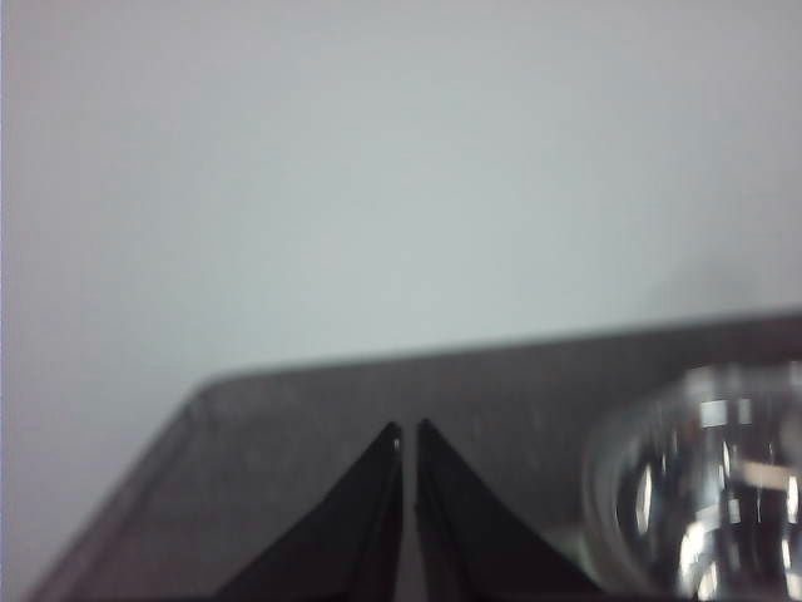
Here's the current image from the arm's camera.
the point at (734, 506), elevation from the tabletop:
3.0 in
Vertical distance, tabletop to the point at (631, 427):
5.7 in
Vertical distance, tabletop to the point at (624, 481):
5.1 in
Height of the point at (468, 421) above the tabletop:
0.0 in
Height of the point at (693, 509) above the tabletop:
3.3 in
